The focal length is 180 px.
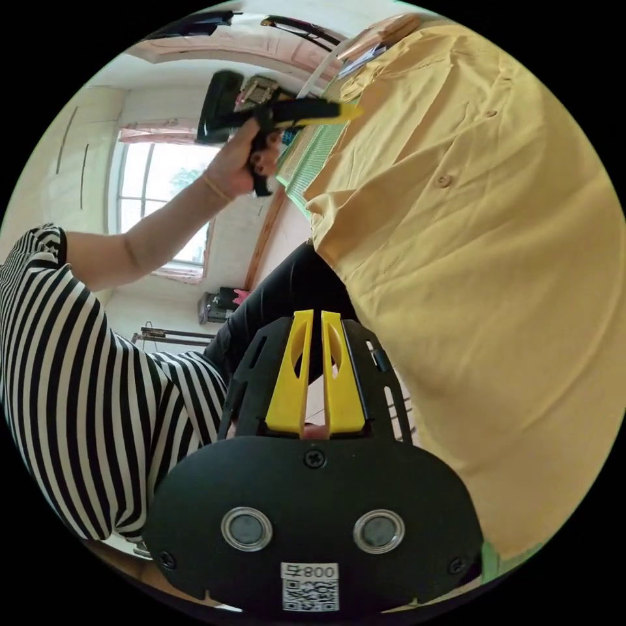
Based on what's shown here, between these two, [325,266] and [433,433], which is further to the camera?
[325,266]

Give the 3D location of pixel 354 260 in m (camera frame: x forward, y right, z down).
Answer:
(0.213, 0.046, -0.068)

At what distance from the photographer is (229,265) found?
3.072 metres

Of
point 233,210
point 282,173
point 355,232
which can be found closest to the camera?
point 355,232

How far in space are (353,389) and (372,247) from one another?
16.8cm

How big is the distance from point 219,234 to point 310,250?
3.117m

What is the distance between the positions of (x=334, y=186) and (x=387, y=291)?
0.808 feet

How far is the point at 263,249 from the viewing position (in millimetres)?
3032

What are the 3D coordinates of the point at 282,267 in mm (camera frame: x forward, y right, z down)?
(323, -62, -90)

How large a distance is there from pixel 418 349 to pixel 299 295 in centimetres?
19.3

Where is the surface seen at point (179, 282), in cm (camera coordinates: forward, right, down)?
(283.9, -255.5, -63.6)

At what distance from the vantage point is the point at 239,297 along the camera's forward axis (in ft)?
10.267

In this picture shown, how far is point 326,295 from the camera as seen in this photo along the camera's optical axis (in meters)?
0.271

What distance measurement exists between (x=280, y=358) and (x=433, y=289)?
13.2 centimetres

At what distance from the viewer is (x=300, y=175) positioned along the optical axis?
1.481 ft

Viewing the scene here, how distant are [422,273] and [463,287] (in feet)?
0.128

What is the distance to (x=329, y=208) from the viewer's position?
9.54 inches

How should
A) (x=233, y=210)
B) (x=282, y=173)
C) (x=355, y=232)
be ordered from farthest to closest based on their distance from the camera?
(x=233, y=210), (x=282, y=173), (x=355, y=232)

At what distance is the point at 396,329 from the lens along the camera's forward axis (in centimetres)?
16.6

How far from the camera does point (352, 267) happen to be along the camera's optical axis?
21.5 cm

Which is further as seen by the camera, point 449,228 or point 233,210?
point 233,210

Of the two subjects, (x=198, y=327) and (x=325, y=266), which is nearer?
(x=325, y=266)

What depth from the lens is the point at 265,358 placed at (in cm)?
8.2
